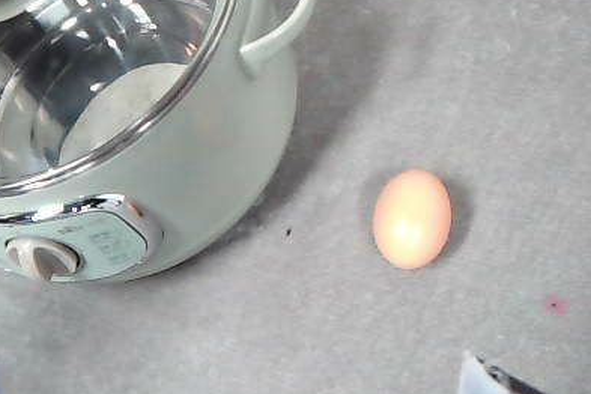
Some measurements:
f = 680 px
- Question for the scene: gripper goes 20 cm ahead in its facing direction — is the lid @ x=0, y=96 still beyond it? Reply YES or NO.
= YES
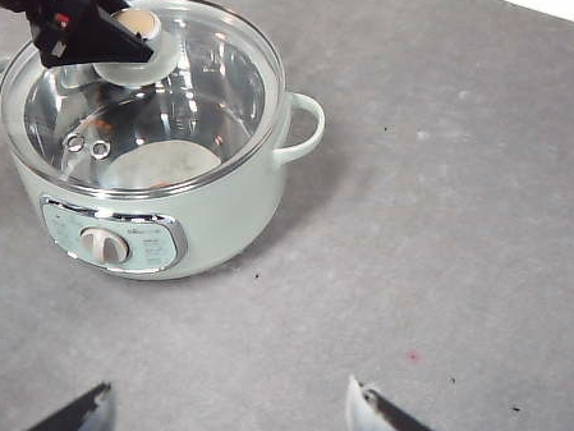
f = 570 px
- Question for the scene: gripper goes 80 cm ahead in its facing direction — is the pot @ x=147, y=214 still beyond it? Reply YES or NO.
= NO
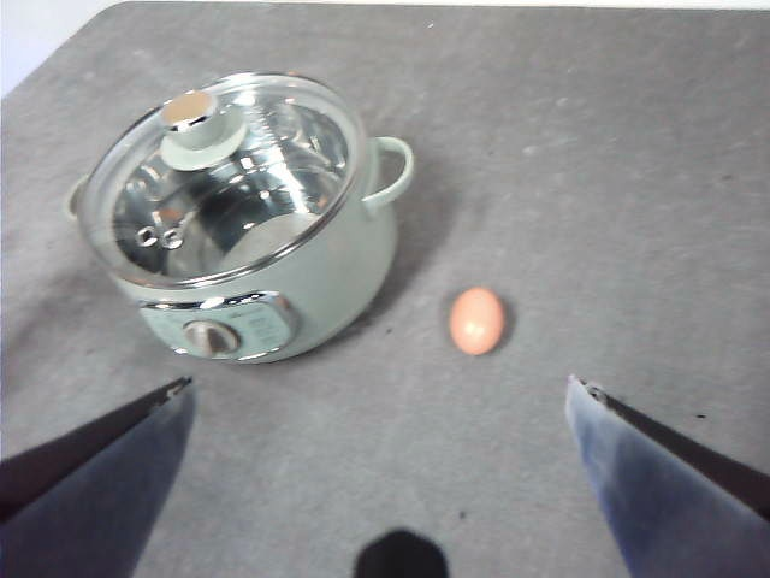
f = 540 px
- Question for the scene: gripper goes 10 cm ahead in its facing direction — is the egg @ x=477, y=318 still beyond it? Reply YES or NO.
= YES
